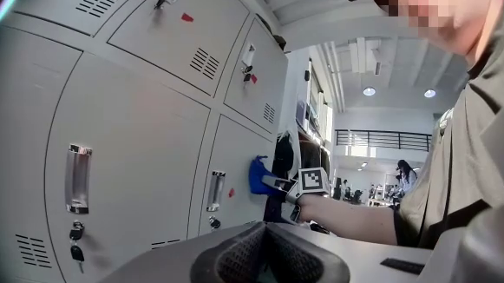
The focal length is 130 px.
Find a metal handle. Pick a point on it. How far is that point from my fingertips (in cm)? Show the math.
Where the fingertips would meet: at (273, 220), depth ≈ 11.0 cm
Metal handle: at (218, 175), depth ≈ 33.3 cm
Ahead = object depth - fingertip depth = 33.3 - 11.0 = 22.3 cm
Right of the fingertips ≈ -12.9 cm
Down from the fingertips ≈ -1.2 cm
Total distance = √(ahead² + right² + down²) = √(22.3² + (-12.9)² + (-1.2)²) = 25.8 cm
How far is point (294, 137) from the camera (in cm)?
108.8
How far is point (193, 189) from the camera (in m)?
0.277
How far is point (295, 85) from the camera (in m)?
1.736
